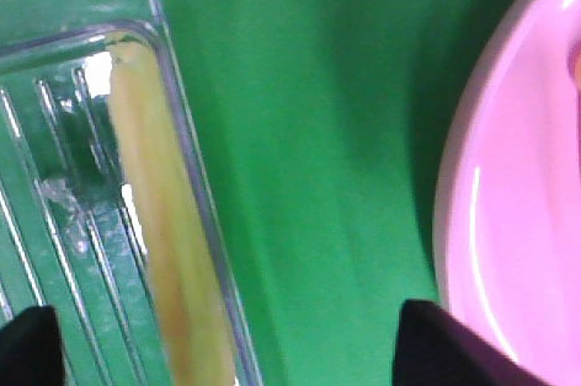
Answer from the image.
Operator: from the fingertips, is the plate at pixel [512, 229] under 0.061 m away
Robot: Nope.
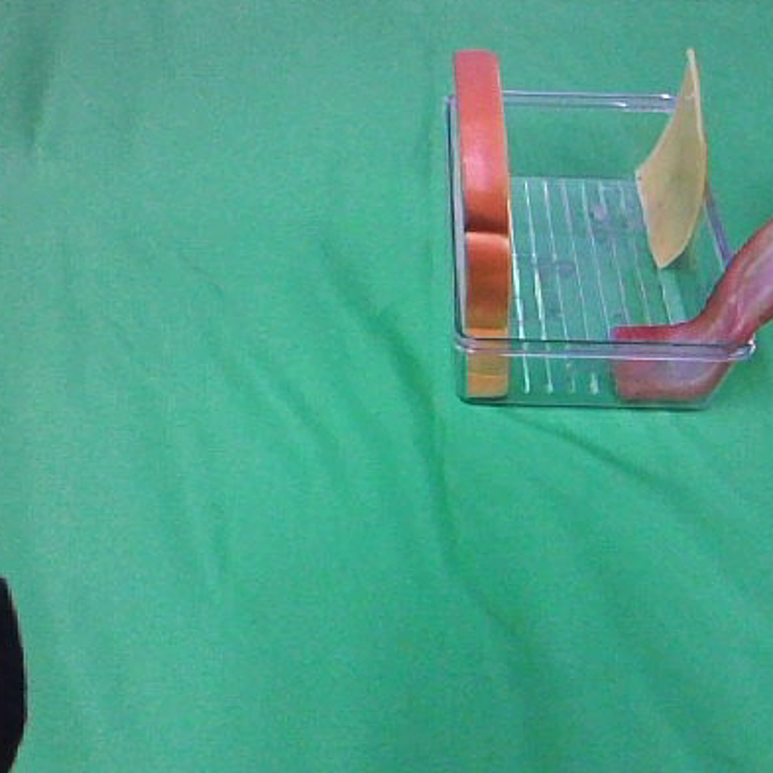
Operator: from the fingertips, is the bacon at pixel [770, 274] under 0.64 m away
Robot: Yep.
